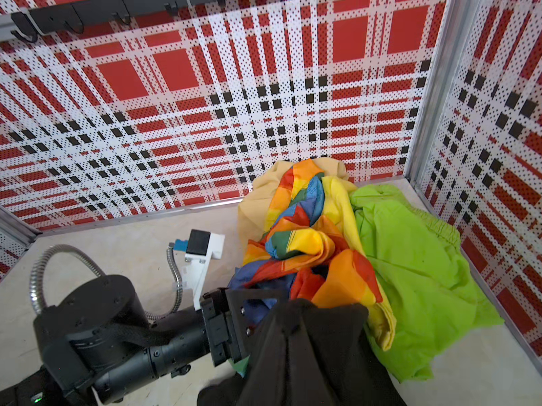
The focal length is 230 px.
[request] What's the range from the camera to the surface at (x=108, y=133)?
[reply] 58.6 cm
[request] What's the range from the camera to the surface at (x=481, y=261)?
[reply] 44.8 cm
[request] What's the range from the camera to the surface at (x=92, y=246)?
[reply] 68.1 cm
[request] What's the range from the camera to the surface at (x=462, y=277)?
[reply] 32.4 cm
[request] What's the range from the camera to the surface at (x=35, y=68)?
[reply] 48.3 cm
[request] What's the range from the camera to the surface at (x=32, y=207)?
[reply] 73.5 cm
